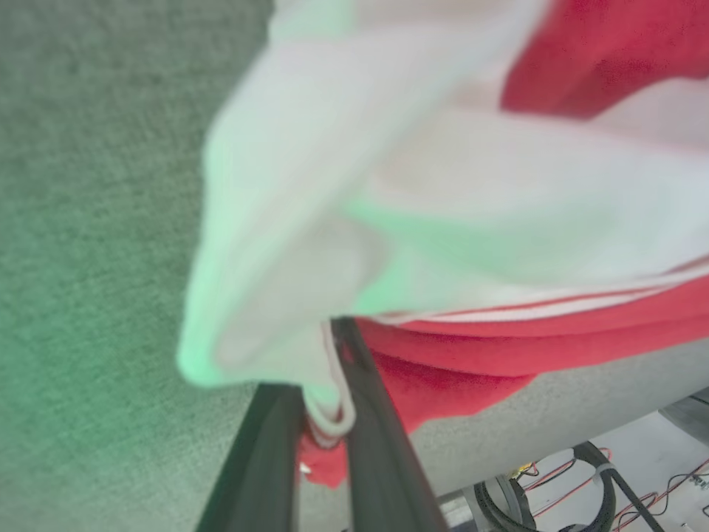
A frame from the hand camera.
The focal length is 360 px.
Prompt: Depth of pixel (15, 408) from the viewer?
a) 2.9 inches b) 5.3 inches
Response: a

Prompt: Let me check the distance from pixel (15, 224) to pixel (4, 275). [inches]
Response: 0.5 inches

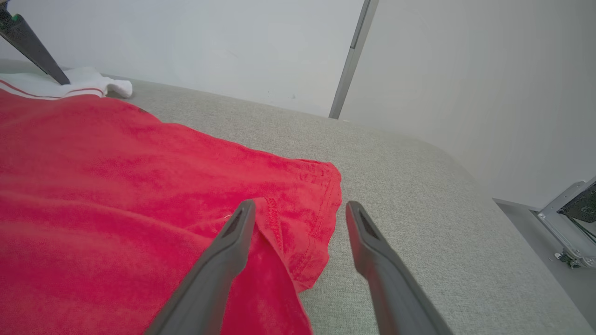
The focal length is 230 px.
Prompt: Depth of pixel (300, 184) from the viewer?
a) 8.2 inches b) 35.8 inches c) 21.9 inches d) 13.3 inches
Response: a

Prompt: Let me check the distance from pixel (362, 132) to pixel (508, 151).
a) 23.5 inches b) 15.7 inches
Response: a

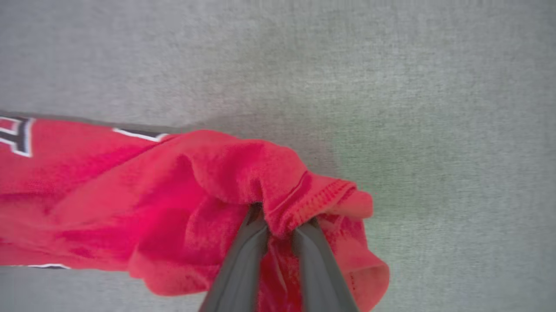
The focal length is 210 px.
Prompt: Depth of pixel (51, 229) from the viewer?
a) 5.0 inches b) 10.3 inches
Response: a

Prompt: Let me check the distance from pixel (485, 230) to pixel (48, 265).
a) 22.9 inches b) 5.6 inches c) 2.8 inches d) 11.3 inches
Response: d

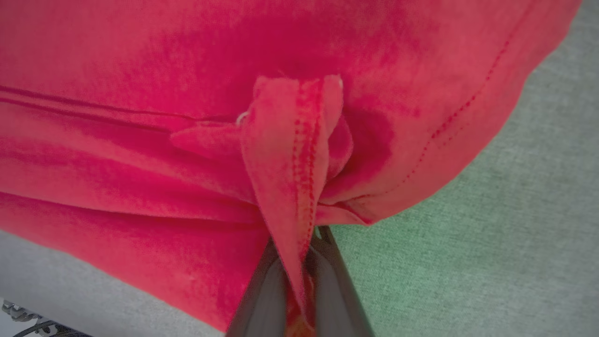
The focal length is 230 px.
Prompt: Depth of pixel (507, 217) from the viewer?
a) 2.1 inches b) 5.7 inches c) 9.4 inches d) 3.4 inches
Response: d

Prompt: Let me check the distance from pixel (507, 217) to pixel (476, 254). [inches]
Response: 0.7 inches

